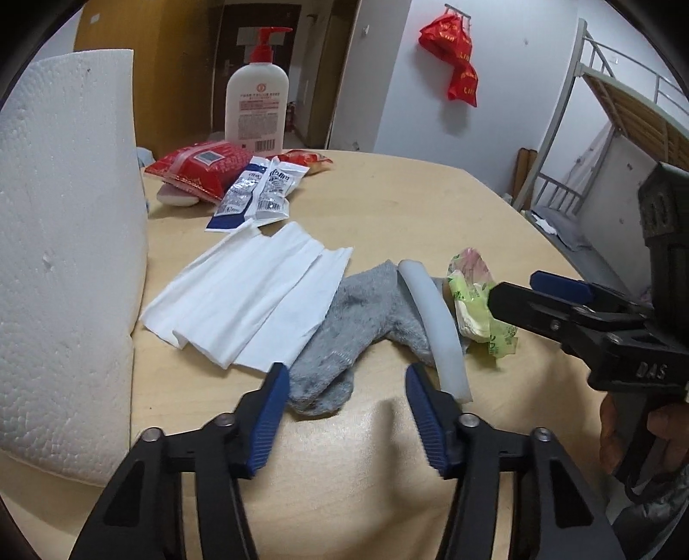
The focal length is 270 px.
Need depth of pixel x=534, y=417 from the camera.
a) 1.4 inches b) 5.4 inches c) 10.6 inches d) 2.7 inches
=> b
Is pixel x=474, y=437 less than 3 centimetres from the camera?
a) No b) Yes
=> a
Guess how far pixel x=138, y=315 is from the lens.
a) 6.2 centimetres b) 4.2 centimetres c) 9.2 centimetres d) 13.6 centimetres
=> d
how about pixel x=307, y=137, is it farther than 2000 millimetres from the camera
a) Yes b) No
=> a
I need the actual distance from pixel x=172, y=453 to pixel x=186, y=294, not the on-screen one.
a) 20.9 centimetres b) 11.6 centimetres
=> b
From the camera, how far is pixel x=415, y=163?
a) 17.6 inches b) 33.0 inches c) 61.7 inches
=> a
